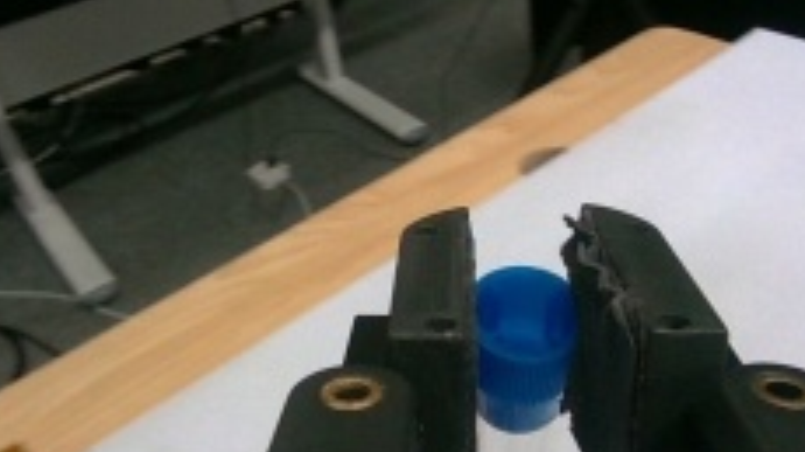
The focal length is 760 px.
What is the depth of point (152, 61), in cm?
212.1
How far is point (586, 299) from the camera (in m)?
0.092
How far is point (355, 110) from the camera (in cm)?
180.7
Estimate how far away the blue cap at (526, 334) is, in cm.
9.9
